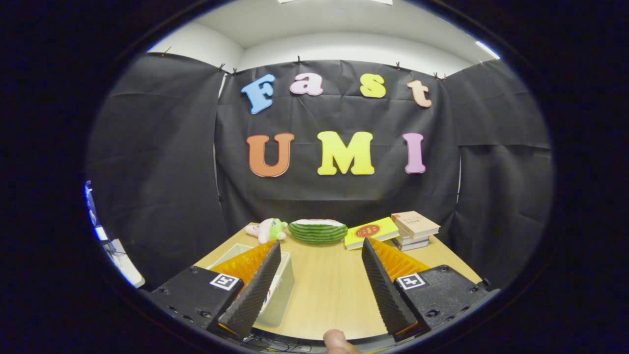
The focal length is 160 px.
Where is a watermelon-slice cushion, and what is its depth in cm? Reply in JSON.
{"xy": [317, 231], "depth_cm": 70.9}
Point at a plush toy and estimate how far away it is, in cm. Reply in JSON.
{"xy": [268, 229], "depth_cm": 73.1}
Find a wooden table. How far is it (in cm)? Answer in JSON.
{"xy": [329, 295], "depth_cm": 37.9}
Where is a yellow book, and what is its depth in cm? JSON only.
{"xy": [371, 231], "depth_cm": 74.2}
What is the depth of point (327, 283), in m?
0.445
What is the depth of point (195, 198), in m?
0.820
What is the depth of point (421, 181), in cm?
96.7
